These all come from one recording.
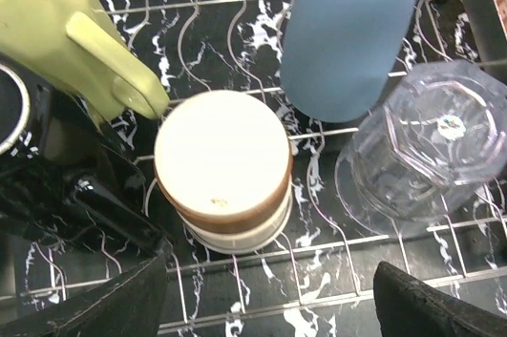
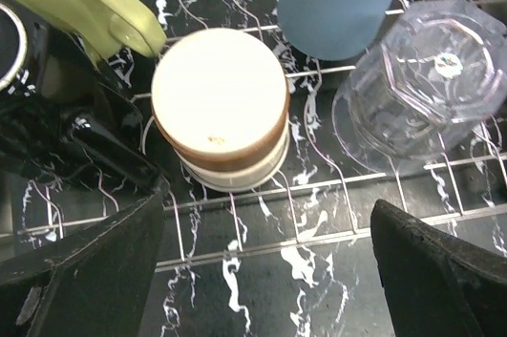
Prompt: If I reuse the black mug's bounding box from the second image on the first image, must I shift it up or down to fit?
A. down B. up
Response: A

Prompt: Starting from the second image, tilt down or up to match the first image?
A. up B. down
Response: A

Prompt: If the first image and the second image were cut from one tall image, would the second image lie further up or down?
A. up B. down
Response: B

